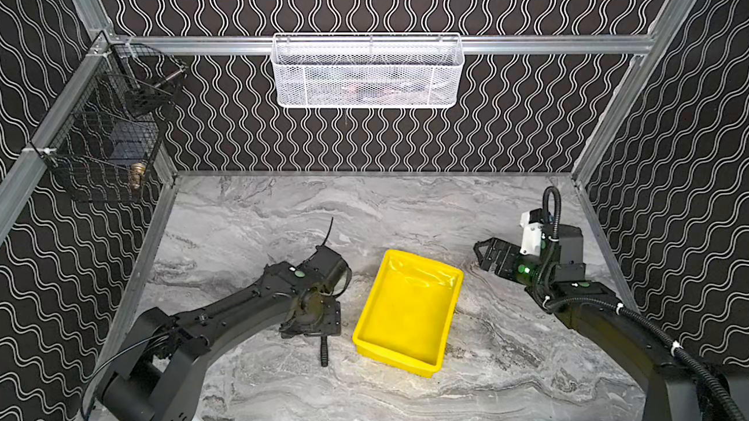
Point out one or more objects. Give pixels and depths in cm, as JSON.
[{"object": "aluminium corner post", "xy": [646, 66], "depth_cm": 97.2}]
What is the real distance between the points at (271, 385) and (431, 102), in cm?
67.7
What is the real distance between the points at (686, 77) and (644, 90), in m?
0.136
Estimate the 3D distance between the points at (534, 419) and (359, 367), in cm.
34.9
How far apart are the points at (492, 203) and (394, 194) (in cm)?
26.5
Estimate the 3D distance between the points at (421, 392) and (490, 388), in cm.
14.0
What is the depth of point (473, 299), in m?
0.989
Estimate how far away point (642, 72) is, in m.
0.981
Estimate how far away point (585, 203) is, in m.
1.238
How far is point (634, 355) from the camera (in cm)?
51.9
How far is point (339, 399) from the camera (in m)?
0.848
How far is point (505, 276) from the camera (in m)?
0.811
